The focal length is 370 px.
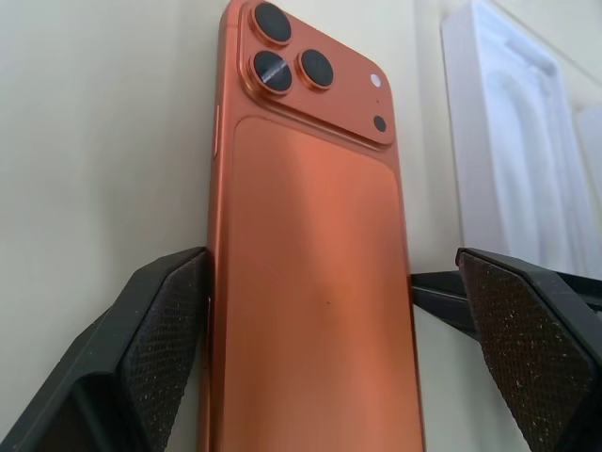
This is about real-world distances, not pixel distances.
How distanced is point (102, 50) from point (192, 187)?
4.4cm

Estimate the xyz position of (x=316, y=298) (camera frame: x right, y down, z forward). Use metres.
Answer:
(0.004, 0.020, 0.107)

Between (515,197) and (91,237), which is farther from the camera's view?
(515,197)

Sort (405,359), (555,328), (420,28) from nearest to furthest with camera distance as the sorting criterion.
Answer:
(555,328)
(405,359)
(420,28)

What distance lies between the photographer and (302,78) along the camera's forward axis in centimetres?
11.9

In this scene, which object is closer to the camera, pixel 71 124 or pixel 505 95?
pixel 71 124

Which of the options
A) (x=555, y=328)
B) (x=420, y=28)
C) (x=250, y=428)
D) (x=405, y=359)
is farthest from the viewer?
(x=420, y=28)

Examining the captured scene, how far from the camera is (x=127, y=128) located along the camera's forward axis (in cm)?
9.9

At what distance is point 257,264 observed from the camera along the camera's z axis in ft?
0.316

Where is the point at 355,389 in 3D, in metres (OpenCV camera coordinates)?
(0.016, 0.047, 0.108)

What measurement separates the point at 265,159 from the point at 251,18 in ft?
0.145

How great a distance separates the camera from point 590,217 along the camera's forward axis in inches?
9.55

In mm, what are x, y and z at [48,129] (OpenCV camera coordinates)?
(-61, -24, 89)

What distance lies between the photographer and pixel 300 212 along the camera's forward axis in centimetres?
10.9

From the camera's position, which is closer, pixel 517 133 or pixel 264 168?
pixel 264 168

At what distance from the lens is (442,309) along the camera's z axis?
0.132 meters

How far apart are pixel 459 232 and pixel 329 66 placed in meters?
0.103

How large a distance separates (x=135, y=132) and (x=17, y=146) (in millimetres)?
27

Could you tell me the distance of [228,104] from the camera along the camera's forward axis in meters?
0.101

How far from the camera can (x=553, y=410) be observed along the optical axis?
0.063m

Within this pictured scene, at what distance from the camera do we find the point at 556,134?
246mm

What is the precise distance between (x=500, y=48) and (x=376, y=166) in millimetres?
162

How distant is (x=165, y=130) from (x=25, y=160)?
3.5 cm
